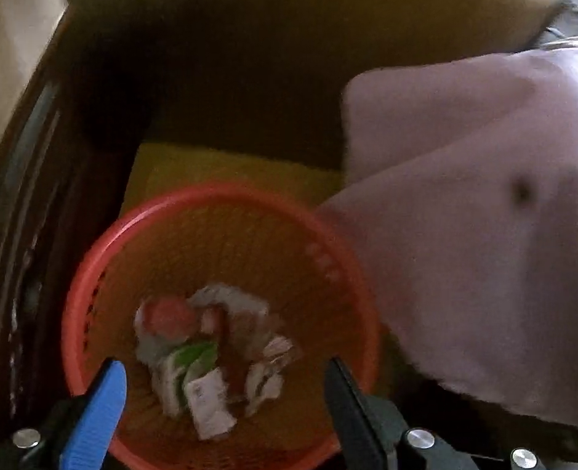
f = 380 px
1. Which one is closer to the lens, the point at (521,180) or the point at (136,161), in this image?
the point at (521,180)
2. How far away from the viewer does the point at (366,145) sit (metres)?
roughly 0.283 meters
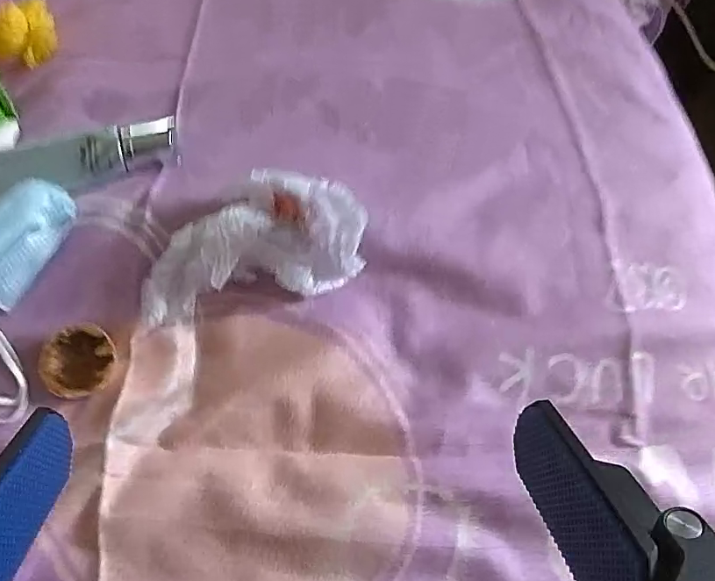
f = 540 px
3. Which one is closer to the lens, the point at (203,109) or the point at (225,461), in this image?
the point at (225,461)
4. How far away from the viewer does the point at (525,276) sit (metres)?
roughly 0.256 meters
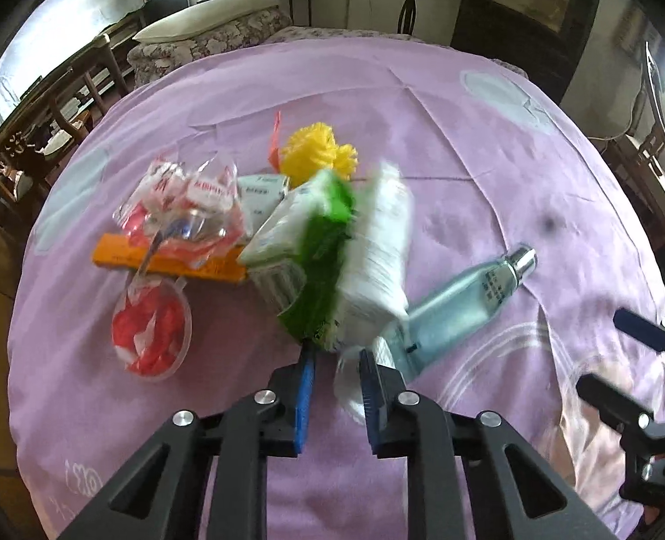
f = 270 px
5. Which one is closer to the lens, the point at (183,413) or the point at (354,234), in this image?
the point at (183,413)
6. How far away from the viewer does the point at (353,262) sit (metres)?
roughly 0.087 meters
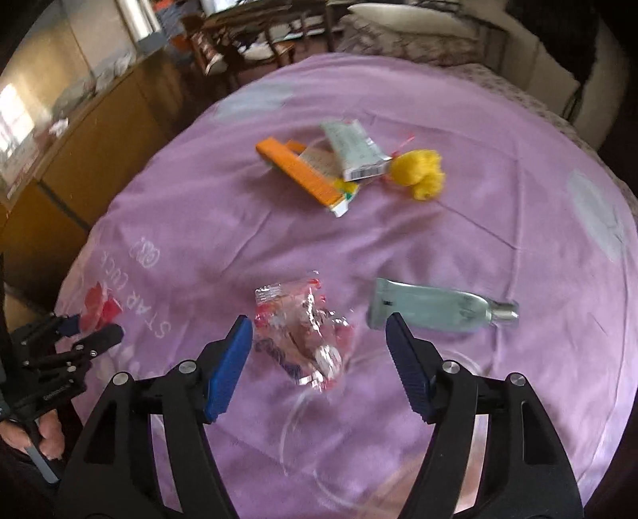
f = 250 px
7. Which one is closer to the lens, the point at (324,92) or the point at (400,449), in this image?
the point at (400,449)
8. How far away from the viewer does the point at (167,96) sit (metres)?
roughly 0.777 meters
